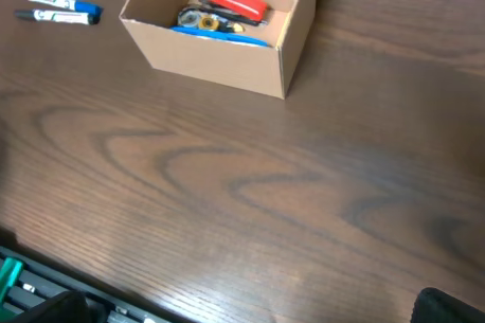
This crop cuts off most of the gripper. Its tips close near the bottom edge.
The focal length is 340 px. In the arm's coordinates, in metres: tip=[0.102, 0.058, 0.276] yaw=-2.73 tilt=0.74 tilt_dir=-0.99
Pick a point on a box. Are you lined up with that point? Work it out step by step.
Box: at (253, 68)
Where the gripper would land if lowered straight down: (287, 301)
Error right in the picture ≈ -0.030 m
Error up in the picture ≈ 0.250 m
Picture right, in the arm's axes = (cos(yaw), sin(yaw)) = (cos(-2.73), sin(-2.73)) = (-0.916, -0.400)
Picture up, in the arm's axes = (-sin(yaw), cos(yaw)) = (0.400, -0.916)
Move = error right * picture right + error up * picture up = -0.030 * (-0.916, -0.400) + 0.250 * (0.400, -0.916) = (0.127, -0.217) m
New position = tip + move = (0.102, 0.058) + (0.127, -0.217) = (0.229, -0.159) m
Distance to move = sqrt(0.127^2 + (-0.217)^2) = 0.251 m
Lined up (within 0.02 m)? 0.251 >= 0.02, so no
